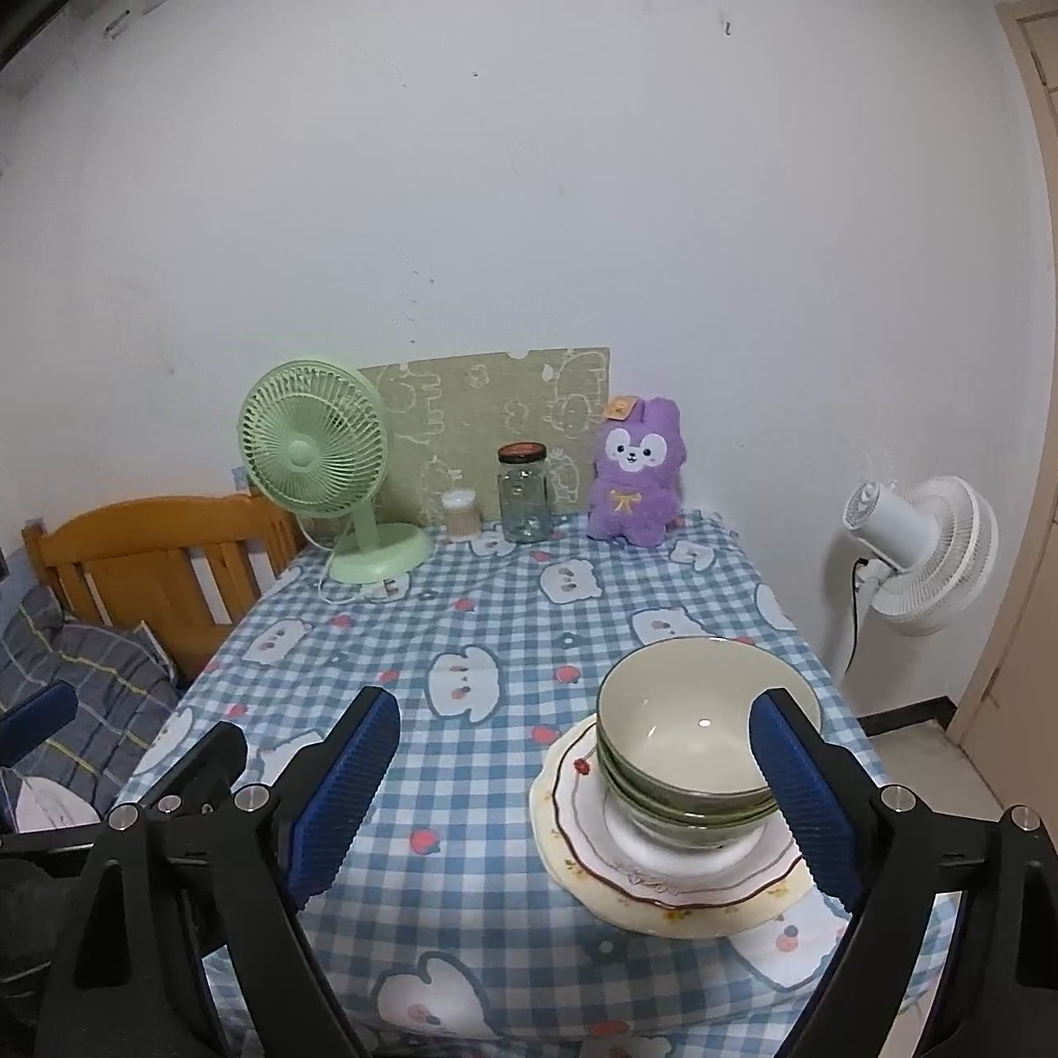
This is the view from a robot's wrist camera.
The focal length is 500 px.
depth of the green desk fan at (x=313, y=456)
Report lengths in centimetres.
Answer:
54.2
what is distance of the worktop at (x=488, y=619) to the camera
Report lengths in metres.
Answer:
0.580
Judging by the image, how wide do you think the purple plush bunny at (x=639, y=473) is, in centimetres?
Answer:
12.6
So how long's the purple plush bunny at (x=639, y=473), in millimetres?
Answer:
224
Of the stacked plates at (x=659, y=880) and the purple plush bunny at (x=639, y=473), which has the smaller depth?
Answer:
stacked plates
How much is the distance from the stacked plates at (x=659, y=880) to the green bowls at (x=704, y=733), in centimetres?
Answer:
9.4
